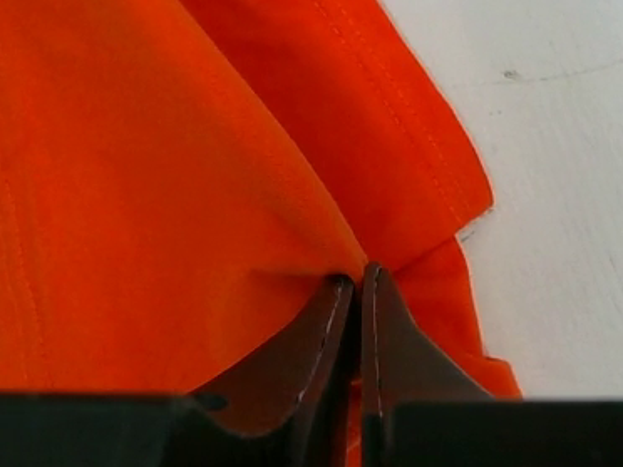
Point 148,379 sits 21.0 cm from the camera.
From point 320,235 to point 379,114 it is 7.2 cm.
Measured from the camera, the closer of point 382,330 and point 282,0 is point 382,330.
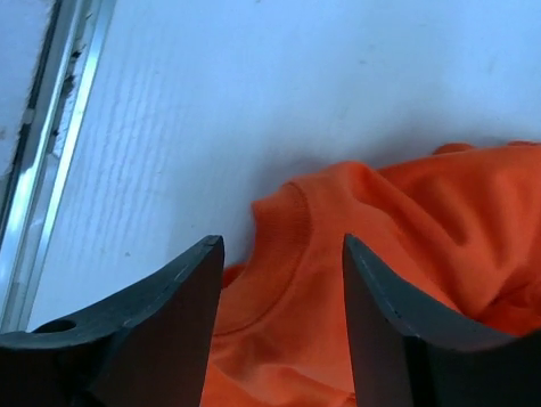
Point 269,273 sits 19.0 cm from the camera.
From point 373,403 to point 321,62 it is 19.7 cm.
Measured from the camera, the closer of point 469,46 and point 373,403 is point 373,403.
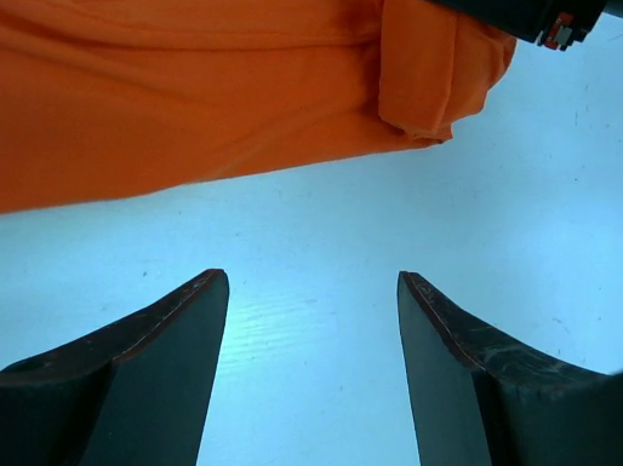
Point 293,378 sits 36.7 cm from the camera.
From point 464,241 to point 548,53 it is 23.6 cm.
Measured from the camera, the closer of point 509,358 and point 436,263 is point 509,358.
